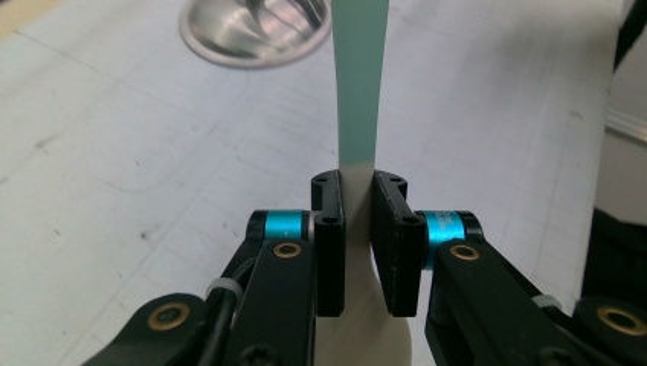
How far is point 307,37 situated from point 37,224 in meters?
0.26

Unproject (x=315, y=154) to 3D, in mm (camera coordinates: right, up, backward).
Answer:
(-6, 21, -250)

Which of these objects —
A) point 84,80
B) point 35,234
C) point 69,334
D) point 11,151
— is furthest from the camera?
point 84,80

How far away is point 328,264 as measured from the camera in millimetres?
79

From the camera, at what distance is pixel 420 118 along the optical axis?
26.9 centimetres

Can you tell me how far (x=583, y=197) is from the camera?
0.24 metres

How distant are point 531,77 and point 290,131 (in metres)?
0.22

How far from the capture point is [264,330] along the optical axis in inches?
1.95

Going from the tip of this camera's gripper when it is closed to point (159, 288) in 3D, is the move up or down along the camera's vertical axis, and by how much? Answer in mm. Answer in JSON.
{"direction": "down", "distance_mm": 57}

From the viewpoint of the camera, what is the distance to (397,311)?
0.265ft

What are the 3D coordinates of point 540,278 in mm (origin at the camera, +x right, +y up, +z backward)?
(138, -60, -209)

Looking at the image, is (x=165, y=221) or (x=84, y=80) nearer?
(x=165, y=221)

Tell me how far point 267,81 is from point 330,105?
0.06 meters

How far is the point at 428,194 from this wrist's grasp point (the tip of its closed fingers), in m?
0.14

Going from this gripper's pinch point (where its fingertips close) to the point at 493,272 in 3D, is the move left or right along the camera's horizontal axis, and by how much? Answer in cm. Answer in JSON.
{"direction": "right", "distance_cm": 2.3}

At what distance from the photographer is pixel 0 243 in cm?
21.2

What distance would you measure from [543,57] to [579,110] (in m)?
0.07

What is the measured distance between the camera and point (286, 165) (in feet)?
0.80

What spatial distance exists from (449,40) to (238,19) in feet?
0.66

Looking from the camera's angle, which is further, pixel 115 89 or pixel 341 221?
pixel 115 89

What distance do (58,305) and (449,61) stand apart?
34.5cm

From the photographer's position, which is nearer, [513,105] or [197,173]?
[197,173]

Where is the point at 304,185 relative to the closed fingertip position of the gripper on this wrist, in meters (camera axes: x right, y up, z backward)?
(-0.023, 0.006, -0.124)

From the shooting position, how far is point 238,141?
10.02 inches

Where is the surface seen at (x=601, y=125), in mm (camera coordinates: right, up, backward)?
(228, 47, -269)

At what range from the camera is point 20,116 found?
26.2 cm

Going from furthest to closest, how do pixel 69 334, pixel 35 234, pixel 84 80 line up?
pixel 84 80, pixel 35 234, pixel 69 334
